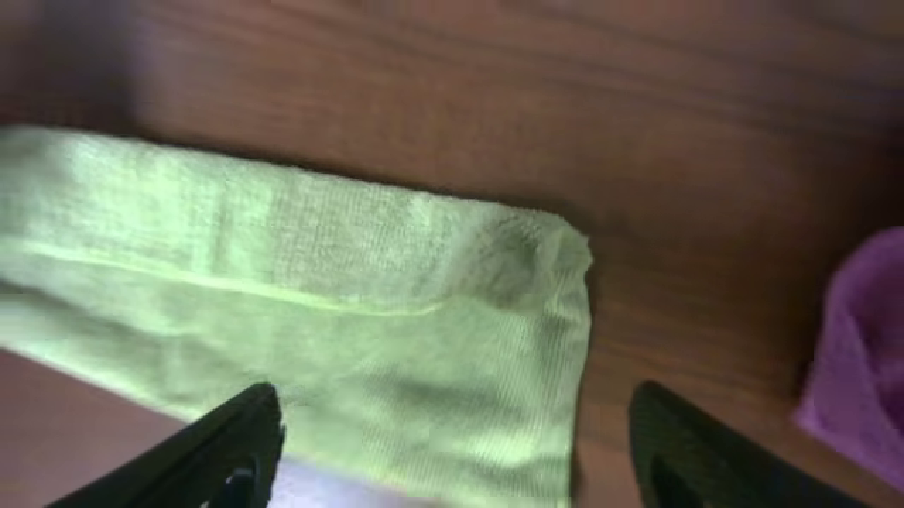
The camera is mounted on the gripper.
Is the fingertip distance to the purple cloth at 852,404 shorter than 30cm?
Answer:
yes
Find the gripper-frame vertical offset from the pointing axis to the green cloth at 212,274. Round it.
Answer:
2cm down
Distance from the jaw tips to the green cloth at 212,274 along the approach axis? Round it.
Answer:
11cm
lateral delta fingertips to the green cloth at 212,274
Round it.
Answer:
11cm left
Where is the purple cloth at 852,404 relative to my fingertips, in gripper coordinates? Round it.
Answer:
13cm right, 4cm down, 4cm forward
